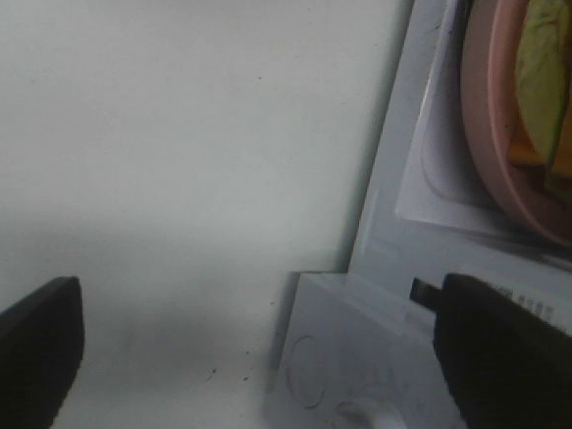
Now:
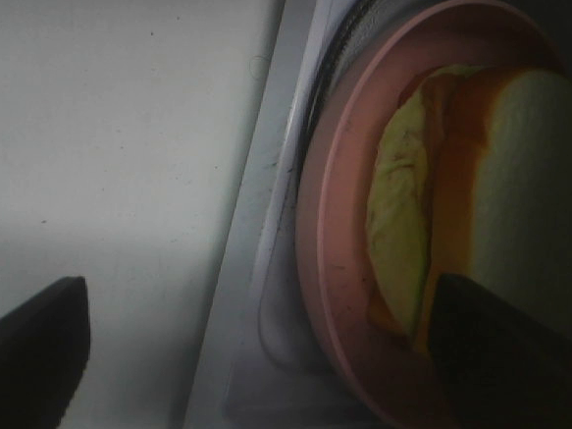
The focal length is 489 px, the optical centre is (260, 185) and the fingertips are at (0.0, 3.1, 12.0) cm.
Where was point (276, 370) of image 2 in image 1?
[431, 193]
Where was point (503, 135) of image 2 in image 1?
out of view
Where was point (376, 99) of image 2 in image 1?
out of view
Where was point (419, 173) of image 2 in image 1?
[561, 28]
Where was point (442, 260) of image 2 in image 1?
out of view
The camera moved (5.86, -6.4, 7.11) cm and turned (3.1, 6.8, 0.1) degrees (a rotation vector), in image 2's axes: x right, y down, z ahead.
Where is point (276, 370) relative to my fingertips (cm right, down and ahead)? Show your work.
Match in image 1: (431, 193)
Lens distortion: small
With the camera's turn undone = (431, 193) rotated by (-3.1, -6.8, -0.1) degrees = (369, 219)
Parallax in y = 219 − 370 = -151 px
Pixels from centre = 219 − 185 = 34 px
Depth = (focal length × move down − pixels from centre × move ahead) / parallax = (489 × (-6.4) − 34 × 7.11) / (-151) = (-3129.6 − 241.74) / (-151) = -3371.34 / (-151) = 22.3 cm
Right of the camera = (x − centre x) × depth / focal length = (276 − 260) × 22.3 / 489 = 0.7 cm
Down from the camera = (y − centre y) × depth / focal length = (370 − 185) × 22.3 / 489 = 8.4 cm
From the fingertips = (right, down, depth) − fingertips = (0.7, 8.4, 22.3) − (0.0, 3.1, 12.0) = (0.7, 5.3, 10.3) cm
Between the fingers? no
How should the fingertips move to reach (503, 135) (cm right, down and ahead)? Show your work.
Match in image 1: out of view, so can't triangulate
Depth by eye ≈ 20.5 cm
Right of the camera = (x − centre x) × depth / focal length = (503 − 260) × 20.5 / 489 = 10.2 cm
Down from the camera = (y − centre y) × depth / focal length = (135 − 185) × 20.5 / 489 = -2.1 cm
From the fingertips = (right, down, depth) − fingertips = (10.2, -2.1, 20.5) − (0.0, 3.1, 12.0) = (10.2, -5.2, 8.5) cm
Between the fingers? no
